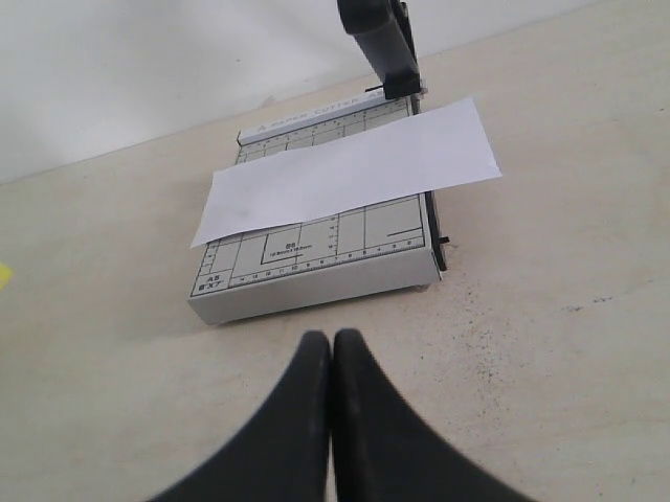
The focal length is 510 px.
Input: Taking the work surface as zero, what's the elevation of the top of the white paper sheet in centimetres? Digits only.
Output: 4.8
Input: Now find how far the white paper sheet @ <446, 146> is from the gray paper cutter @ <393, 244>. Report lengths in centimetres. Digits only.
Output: 9.7
